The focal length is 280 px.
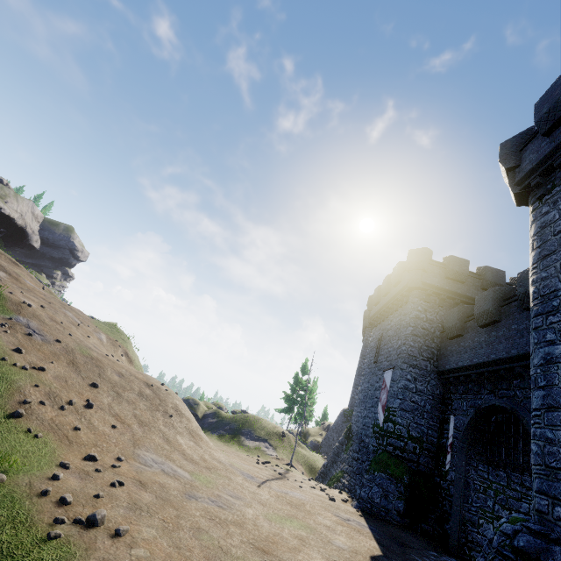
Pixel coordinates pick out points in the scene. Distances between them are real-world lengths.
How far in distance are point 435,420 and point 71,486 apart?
18339 mm

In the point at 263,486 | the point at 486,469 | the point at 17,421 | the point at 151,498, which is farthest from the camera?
the point at 486,469

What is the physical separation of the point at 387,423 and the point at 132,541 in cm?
1631

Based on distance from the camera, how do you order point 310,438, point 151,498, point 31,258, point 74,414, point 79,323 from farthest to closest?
point 31,258, point 310,438, point 79,323, point 74,414, point 151,498

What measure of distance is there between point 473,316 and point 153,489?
1757cm

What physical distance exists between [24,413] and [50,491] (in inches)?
133

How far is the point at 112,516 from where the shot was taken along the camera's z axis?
18.7 feet

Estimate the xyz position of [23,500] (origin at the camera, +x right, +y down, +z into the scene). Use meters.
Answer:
(-4.85, 4.15, 5.29)

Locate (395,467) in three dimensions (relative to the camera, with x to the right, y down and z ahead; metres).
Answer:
(6.39, 10.37, 15.54)

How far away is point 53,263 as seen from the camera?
73.5m

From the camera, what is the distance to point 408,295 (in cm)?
2148

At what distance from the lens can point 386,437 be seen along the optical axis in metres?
17.2

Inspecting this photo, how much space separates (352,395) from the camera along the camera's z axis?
45.1 meters

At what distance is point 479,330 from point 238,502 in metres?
14.5

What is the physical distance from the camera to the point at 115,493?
261 inches

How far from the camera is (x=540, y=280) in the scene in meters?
9.40

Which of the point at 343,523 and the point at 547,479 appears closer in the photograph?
the point at 547,479

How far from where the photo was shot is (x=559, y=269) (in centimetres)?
879

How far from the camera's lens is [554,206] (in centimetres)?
988

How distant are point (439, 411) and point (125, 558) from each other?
1812cm

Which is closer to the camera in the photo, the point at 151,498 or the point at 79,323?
the point at 151,498

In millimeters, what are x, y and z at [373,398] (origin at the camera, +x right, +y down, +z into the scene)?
(7244, 9148, 21766)

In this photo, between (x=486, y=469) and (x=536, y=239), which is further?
(x=486, y=469)
